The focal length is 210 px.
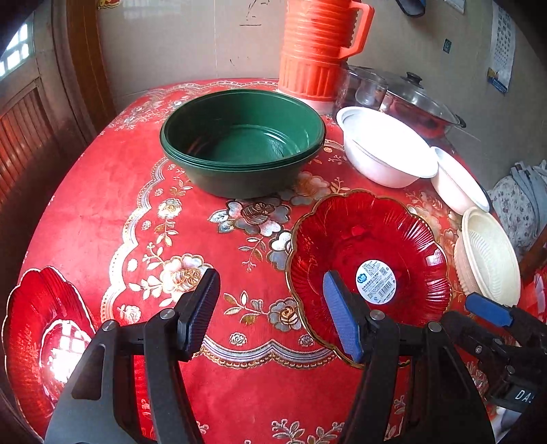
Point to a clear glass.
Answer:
[366,91]

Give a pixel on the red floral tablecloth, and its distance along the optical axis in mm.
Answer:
(103,191), 215 mm

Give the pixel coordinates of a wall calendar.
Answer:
(502, 51)

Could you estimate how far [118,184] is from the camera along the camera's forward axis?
22.3 cm

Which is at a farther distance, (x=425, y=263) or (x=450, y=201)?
(x=450, y=201)

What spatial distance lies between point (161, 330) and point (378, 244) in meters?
0.200

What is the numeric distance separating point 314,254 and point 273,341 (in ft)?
0.264

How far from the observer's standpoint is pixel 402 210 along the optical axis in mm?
187

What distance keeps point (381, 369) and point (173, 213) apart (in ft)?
0.695

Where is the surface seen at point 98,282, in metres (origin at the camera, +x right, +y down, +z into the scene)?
(-0.170, 0.058, 0.150)

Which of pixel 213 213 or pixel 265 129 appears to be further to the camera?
pixel 265 129

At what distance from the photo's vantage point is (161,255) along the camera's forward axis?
6.85 inches

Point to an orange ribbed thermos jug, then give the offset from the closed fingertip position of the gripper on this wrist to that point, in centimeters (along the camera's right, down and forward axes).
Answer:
[316,48], offset (7.3, -31.4, 11.3)

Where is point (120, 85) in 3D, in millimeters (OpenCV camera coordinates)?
(-471, -434, 424)

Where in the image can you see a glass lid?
(415, 99)

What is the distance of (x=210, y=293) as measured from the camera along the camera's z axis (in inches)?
3.89

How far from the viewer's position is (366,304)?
0.083 meters

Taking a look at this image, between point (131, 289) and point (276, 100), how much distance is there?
0.912ft

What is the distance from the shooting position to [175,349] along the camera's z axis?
6.2 cm

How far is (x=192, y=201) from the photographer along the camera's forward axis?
21.2 cm

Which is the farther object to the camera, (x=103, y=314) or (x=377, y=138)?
(x=377, y=138)

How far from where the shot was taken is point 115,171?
237 mm
